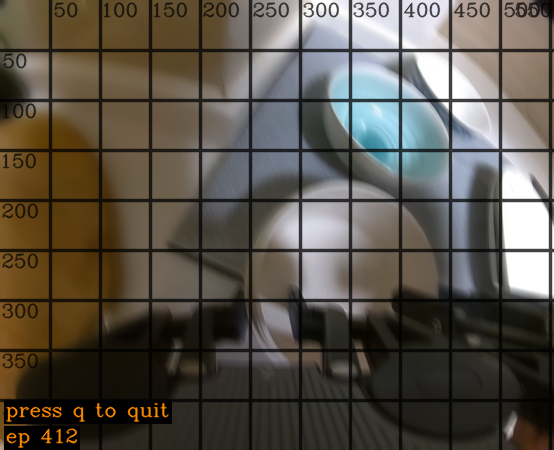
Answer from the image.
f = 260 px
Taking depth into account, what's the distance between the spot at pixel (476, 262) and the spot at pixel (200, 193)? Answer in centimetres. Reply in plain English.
The spot at pixel (476, 262) and the spot at pixel (200, 193) are 27.8 centimetres apart.
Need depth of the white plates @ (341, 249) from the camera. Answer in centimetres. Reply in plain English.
The white plates @ (341, 249) lie at roughly 17.6 centimetres from the camera.
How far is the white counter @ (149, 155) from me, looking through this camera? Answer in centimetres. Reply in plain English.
From where the picture was taken, the white counter @ (149, 155) is about 18.1 centimetres away.
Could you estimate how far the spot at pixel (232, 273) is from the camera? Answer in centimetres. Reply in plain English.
The z-distance from the camera to the spot at pixel (232, 273) is 16.8 centimetres.
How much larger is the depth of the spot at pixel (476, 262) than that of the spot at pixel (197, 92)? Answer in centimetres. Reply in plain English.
The depth offset of the spot at pixel (476, 262) relative to the spot at pixel (197, 92) is 6.3 centimetres.
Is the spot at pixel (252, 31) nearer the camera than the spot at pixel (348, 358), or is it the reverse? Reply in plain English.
Out of the spot at pixel (252, 31) and the spot at pixel (348, 358), closest to the camera is the spot at pixel (348, 358).
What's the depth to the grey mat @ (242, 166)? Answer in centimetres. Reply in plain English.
From where the picture was taken, the grey mat @ (242, 166) is about 19.0 centimetres away.
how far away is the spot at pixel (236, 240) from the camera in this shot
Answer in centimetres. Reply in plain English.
The estimated depth of the spot at pixel (236, 240) from the camera is 17.5 centimetres.
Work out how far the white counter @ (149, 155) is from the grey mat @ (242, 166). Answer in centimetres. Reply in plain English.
A string stretched from the white counter @ (149, 155) to the grey mat @ (242, 166) would measure 7.6 centimetres.
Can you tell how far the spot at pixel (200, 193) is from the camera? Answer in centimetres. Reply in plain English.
The spot at pixel (200, 193) has a depth from the camera of 18.0 centimetres.
